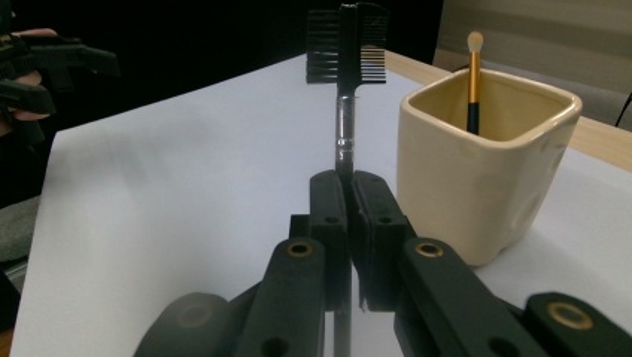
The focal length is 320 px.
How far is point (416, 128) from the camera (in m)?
0.199
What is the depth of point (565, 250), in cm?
23.3
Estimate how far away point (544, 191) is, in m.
0.212
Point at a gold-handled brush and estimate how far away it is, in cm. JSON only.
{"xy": [474, 39], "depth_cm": 22.1}
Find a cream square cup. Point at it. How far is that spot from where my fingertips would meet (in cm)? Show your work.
Where the fingertips would meet: pixel (341, 196), depth ≈ 11.2 cm
Cream square cup: pixel (474, 179), depth ≈ 17.8 cm
Ahead = object depth - fingertip depth = 17.8 - 11.2 = 6.6 cm
Right of the fingertips ≈ 7.9 cm
Down from the fingertips ≈ -0.5 cm
Total distance = √(ahead² + right² + down²) = √(6.6² + 7.9² + (-0.5)²) = 10.3 cm
